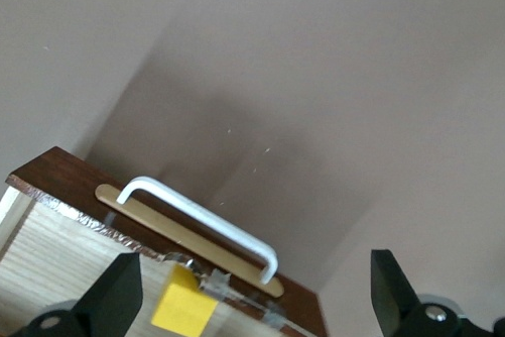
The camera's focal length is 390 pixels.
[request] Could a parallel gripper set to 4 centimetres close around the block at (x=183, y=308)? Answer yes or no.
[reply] no
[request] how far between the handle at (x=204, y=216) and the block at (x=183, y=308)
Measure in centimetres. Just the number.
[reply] 8.8
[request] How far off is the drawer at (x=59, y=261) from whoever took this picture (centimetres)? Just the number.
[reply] 39.5
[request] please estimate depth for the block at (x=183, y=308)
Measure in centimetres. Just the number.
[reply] 36.3
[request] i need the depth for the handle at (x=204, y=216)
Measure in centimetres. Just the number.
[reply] 36.4
